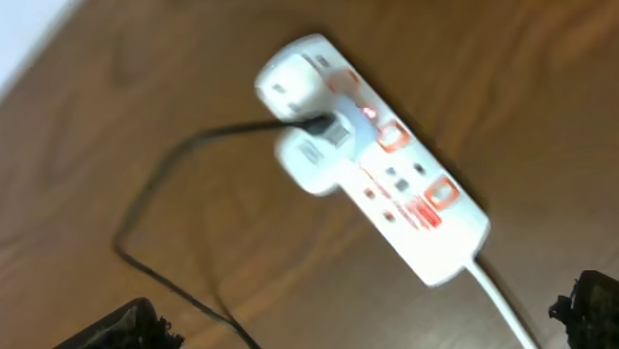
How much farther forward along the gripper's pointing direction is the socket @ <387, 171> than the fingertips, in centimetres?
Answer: 20.2 centimetres along the approach axis.
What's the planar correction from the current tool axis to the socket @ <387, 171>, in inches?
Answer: It's 1.0 inches right and 2.1 inches down in the gripper's frame.
